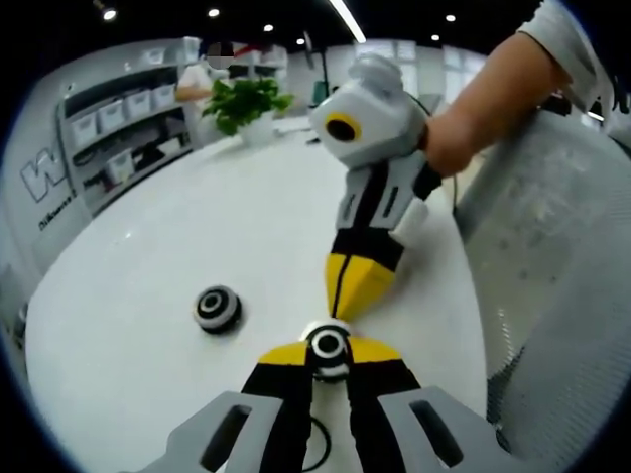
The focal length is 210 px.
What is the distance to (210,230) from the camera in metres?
0.284

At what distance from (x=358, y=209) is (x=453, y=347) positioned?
129 millimetres

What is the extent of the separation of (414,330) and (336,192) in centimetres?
23.9

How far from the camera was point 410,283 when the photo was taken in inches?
6.74

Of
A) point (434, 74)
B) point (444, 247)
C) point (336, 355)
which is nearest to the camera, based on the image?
point (336, 355)

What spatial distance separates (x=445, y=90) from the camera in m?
3.321

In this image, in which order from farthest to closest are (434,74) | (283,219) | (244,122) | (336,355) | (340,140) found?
(434,74) > (244,122) > (283,219) > (340,140) > (336,355)

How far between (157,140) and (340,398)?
311.4cm

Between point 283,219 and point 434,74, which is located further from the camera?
point 434,74

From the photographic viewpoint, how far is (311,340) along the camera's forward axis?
0.381 ft

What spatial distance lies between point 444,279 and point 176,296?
0.876ft

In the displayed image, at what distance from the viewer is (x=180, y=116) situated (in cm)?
218.7

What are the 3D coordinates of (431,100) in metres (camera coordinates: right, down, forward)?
(0.488, -0.590, 0.682)

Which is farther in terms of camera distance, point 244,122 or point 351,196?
point 244,122

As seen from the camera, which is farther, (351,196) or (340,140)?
(351,196)

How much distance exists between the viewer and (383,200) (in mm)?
143

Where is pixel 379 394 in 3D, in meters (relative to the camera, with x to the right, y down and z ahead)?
(0.022, 0.056, 0.059)

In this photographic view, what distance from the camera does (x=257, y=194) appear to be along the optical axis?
0.361 meters

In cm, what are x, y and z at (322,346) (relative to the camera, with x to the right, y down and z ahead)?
(0.3, 6.5, 11.5)

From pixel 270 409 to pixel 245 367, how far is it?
9.2 centimetres

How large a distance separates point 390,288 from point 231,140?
122.6cm

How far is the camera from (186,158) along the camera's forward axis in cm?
94.8

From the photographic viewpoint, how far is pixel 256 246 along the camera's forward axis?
24.0cm
